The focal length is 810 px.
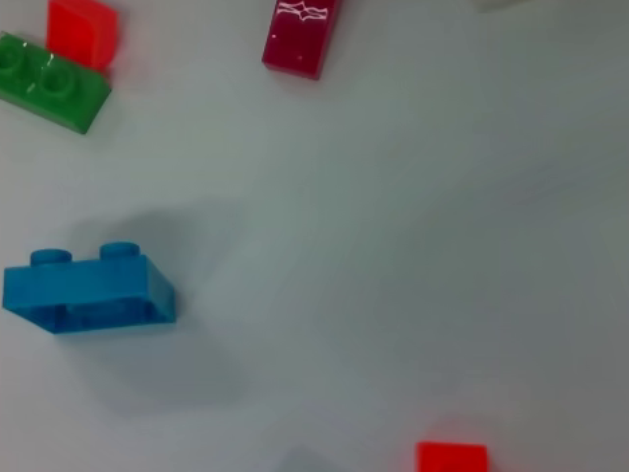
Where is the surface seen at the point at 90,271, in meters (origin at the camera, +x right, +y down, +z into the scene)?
(-0.049, 0.008, 0.179)

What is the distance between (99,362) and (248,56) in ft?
0.300

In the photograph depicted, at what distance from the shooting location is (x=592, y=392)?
0.197 meters

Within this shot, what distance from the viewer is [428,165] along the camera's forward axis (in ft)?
0.703

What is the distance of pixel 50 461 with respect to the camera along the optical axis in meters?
0.198

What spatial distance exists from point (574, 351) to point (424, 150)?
0.207ft

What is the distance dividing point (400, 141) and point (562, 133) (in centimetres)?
4.3

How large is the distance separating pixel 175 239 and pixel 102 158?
31 millimetres

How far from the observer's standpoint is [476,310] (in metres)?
0.204

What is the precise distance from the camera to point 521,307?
0.667ft

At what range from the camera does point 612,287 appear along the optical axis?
0.668 ft

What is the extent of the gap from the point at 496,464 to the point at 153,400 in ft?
0.274

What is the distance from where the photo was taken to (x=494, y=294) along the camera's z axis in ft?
0.671

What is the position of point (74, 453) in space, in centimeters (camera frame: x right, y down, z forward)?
(-5.8, 5.2, 19.8)

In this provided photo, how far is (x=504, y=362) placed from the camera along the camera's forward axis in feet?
0.655

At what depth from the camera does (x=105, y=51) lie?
0.730 ft

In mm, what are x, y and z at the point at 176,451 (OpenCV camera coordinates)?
(-33, 52, 197)

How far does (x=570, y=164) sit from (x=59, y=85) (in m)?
0.136
